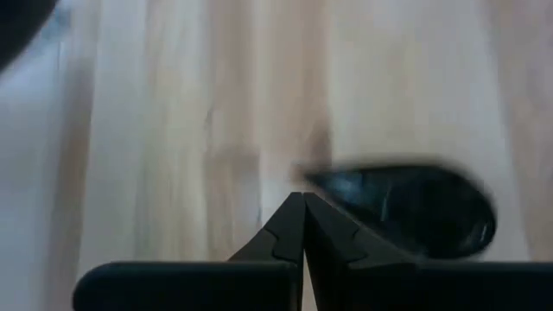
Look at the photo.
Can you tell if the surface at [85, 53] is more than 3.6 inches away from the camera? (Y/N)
Y
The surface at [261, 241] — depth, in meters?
about 0.067 meters
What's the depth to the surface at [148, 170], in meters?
about 0.189 meters
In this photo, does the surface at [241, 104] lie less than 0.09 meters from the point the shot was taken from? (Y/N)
N
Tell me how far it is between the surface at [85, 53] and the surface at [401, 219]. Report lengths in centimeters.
about 25.8 centimeters
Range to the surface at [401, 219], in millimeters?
about 137 millimeters
